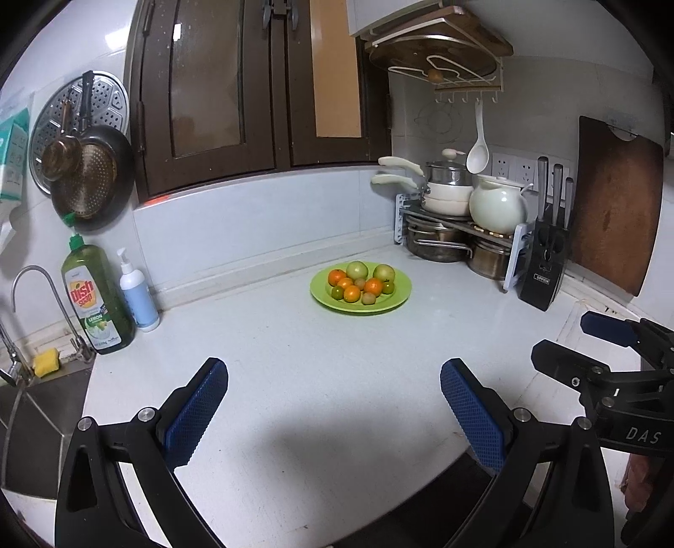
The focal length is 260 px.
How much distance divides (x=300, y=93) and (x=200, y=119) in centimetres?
27.5

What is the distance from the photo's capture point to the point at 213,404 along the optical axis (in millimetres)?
91

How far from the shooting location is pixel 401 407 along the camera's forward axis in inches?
12.04

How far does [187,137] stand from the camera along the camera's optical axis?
481mm

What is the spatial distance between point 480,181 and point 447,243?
0.643ft

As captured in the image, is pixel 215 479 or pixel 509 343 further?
pixel 509 343

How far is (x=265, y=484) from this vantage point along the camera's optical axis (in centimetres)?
21.5

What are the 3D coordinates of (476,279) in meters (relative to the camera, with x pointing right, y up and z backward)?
(0.371, 0.016, -0.604)

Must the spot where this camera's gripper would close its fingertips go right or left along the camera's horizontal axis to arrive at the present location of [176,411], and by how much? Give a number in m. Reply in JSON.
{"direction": "left", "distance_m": 0.053}

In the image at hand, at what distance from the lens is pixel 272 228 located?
62.3 centimetres

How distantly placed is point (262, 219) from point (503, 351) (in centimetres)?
59.1

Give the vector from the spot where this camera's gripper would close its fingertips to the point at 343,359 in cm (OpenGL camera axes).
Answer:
(1.5, -8.1, -26.3)

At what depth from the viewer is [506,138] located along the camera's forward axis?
0.54m

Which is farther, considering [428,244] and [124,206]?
[428,244]

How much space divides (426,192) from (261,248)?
47.9cm

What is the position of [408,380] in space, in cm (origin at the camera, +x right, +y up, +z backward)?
(10.8, -13.6, -34.6)

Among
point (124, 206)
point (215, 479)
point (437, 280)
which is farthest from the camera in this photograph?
point (437, 280)

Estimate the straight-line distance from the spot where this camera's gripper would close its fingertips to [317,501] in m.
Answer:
0.20

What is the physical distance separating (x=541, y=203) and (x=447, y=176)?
0.963ft

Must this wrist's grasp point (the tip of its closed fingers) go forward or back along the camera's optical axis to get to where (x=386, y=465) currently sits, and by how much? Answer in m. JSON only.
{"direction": "forward", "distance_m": 0.104}

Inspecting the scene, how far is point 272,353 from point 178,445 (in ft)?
1.18

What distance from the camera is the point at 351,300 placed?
521 millimetres

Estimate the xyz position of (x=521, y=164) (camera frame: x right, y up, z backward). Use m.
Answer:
(0.534, 0.347, -0.533)

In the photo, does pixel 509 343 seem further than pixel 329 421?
Yes

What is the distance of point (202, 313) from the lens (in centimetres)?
51.9

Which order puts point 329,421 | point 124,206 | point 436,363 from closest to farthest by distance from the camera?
point 329,421 < point 436,363 < point 124,206

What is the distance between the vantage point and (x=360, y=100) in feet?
2.18
